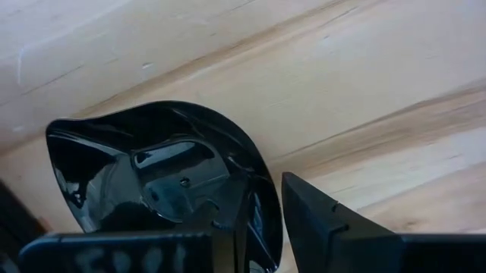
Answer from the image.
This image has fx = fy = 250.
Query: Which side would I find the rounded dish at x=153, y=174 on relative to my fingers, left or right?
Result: left
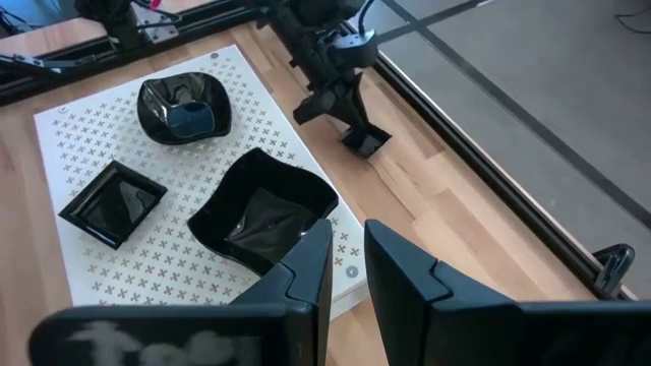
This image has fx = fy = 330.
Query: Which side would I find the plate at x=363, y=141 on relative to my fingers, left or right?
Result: right
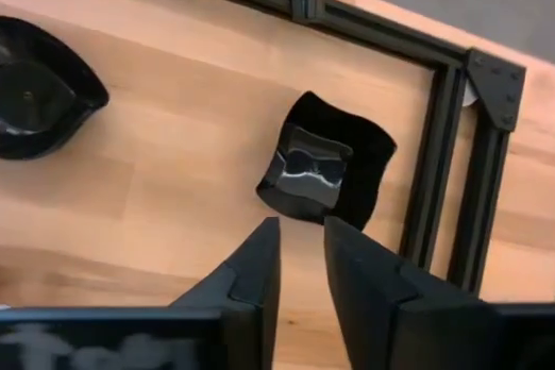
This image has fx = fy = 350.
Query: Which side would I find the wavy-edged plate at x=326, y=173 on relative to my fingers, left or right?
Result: right
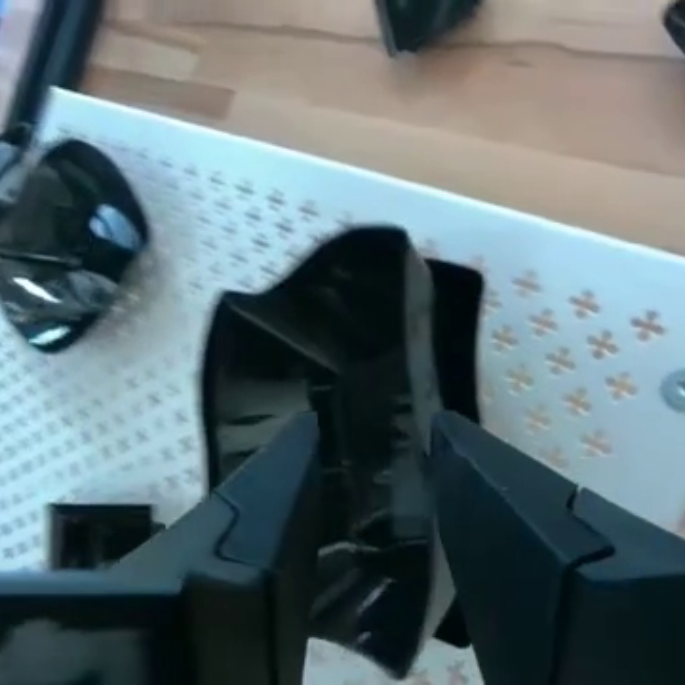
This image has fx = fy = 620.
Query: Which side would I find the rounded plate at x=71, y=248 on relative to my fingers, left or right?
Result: left
